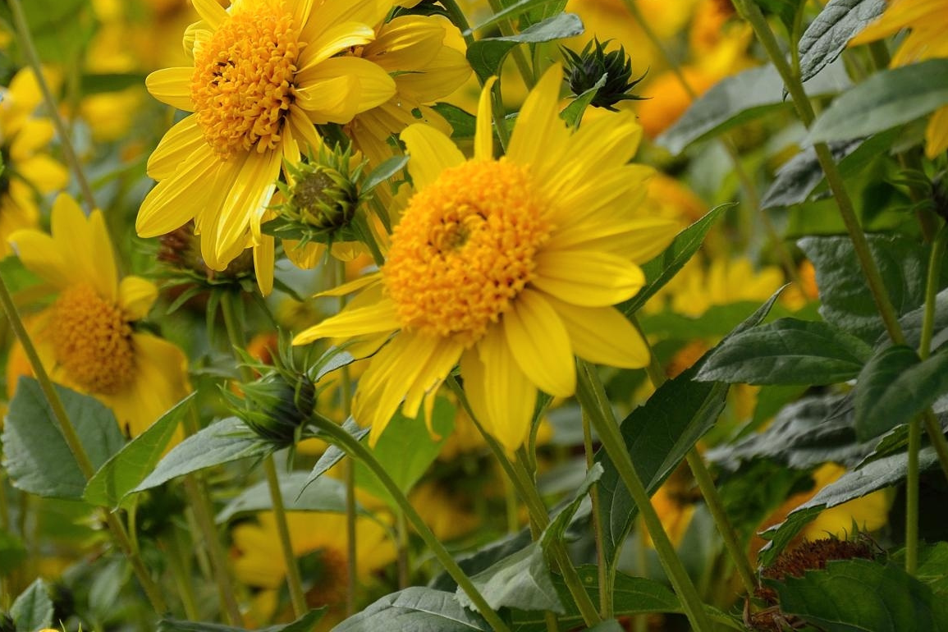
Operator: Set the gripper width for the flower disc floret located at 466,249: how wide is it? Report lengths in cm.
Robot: 3.4 centimetres
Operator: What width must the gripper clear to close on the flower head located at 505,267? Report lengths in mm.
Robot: 70 millimetres
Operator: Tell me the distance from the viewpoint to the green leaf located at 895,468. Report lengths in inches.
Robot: 15.9 inches
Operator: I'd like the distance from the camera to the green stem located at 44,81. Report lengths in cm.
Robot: 53.8 centimetres
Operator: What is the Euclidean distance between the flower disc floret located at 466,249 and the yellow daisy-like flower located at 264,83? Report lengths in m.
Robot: 0.060 metres
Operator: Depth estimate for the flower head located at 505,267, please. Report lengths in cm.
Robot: 35.0 centimetres
